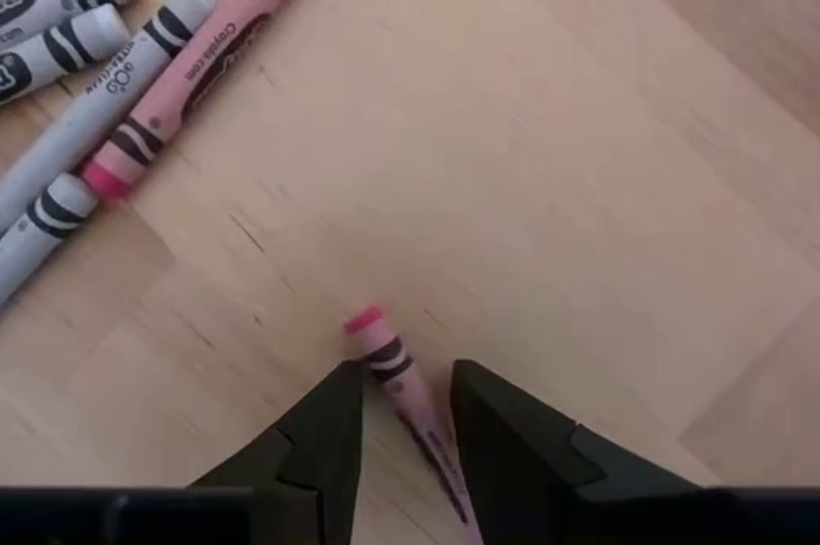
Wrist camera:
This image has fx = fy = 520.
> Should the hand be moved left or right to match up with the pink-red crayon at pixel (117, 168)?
Left.
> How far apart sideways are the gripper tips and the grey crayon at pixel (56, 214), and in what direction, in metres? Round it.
0.07 m left.
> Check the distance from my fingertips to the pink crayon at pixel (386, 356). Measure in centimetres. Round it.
1 cm.
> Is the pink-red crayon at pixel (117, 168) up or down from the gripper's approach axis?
Up.
